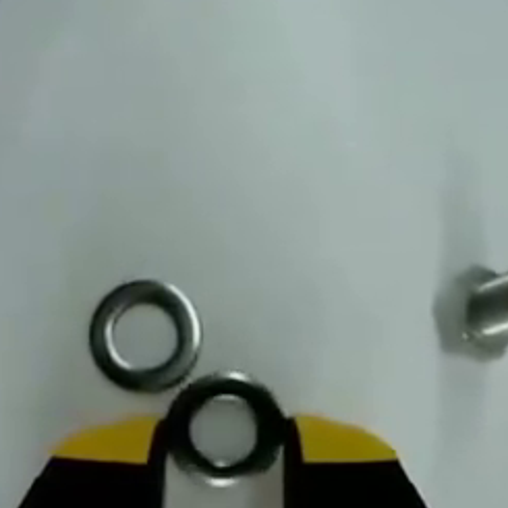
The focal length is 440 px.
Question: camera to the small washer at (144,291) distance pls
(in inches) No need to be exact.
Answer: 5 inches

